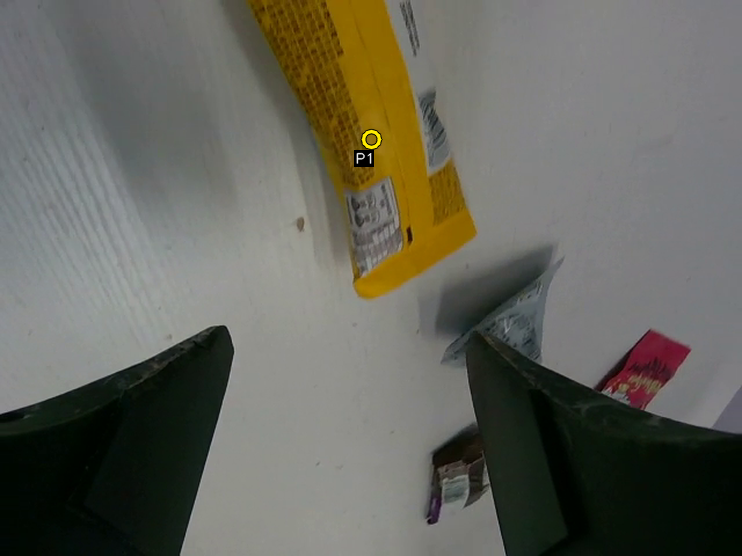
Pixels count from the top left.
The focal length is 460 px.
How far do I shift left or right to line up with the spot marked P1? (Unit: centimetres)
Roughly 0.8 cm to the right for the spot marked P1.
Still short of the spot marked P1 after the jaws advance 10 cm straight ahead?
no
